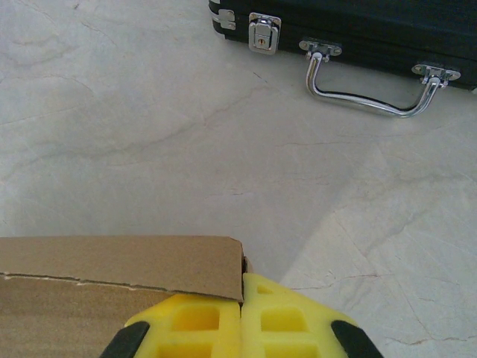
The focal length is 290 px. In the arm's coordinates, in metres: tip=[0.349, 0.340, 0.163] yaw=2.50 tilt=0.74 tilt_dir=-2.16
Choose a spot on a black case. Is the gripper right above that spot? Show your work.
Black case: pixel (386, 35)
Where the gripper would land: (247, 275)
Error right in the image ~ 0.109 m
Error up in the image ~ 0.172 m
Image right, in the arm's axes = (cos(yaw), sin(yaw)) = (cos(2.50), sin(2.50)) = (-0.801, 0.598)
Image up, in the arm's axes = (-sin(yaw), cos(yaw)) = (-0.598, -0.801)
Move = error right * image right + error up * image up = 0.109 * (-0.801, 0.598) + 0.172 * (-0.598, -0.801) = (-0.190, -0.073) m
Target = tip + move = (0.349, 0.340) + (-0.190, -0.073) = (0.159, 0.267) m
Distance to move = sqrt((-0.190)**2 + (-0.073)**2) = 0.204 m
Lined up (within 0.02 m)? 0.204 >= 0.02, so no
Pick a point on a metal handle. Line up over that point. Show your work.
Metal handle: pixel (436, 78)
Where the gripper would land: (247, 275)
Error right in the image ~ 0.154 m
Error up in the image ~ 0.149 m
Image right, in the arm's axes = (cos(yaw), sin(yaw)) = (cos(2.50), sin(2.50)) = (-0.801, 0.598)
Image up, in the arm's axes = (-sin(yaw), cos(yaw)) = (-0.598, -0.801)
Move = error right * image right + error up * image up = 0.154 * (-0.801, 0.598) + 0.149 * (-0.598, -0.801) = (-0.212, -0.027) m
Target = tip + move = (0.349, 0.340) + (-0.212, -0.027) = (0.137, 0.313) m
Distance to move = sqrt((-0.212)**2 + (-0.027)**2) = 0.214 m
Lined up before the move (within 0.02 m)? 0.214 >= 0.02, so no
